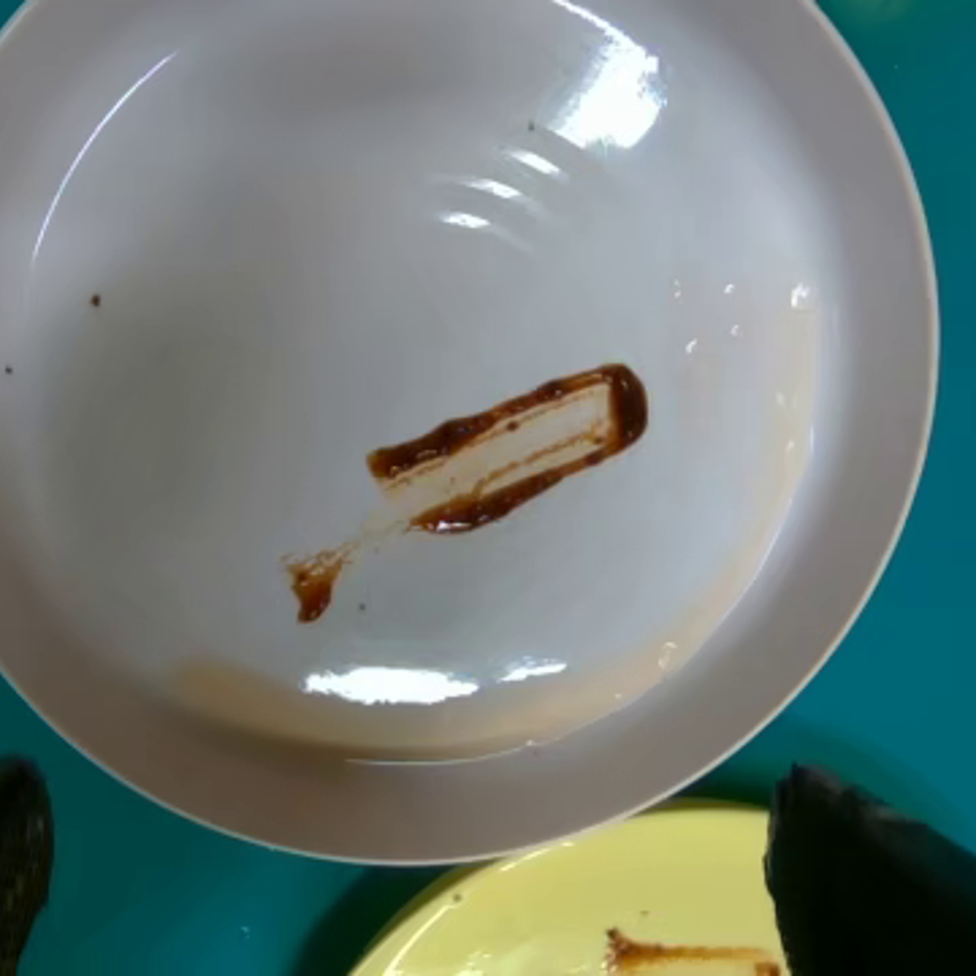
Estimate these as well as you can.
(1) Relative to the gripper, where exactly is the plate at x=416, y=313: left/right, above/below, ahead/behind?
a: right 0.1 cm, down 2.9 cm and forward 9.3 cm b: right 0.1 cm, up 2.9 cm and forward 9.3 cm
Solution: b
